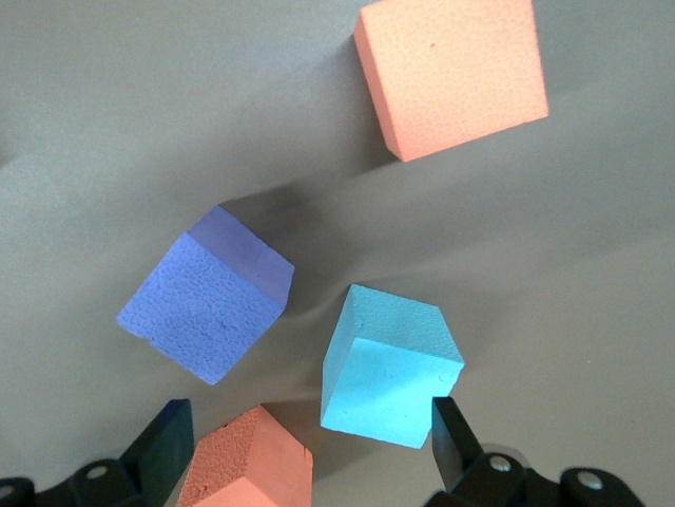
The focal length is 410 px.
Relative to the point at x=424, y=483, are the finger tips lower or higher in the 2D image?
The finger tips are higher in the 2D image.
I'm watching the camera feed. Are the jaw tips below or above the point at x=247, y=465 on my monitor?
In the photo, the jaw tips are above the point at x=247, y=465.
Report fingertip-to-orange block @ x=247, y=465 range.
11.3 cm away.
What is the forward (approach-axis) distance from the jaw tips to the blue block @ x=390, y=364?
3.9 cm.
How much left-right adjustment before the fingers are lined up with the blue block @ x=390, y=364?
About 3.6 cm right.
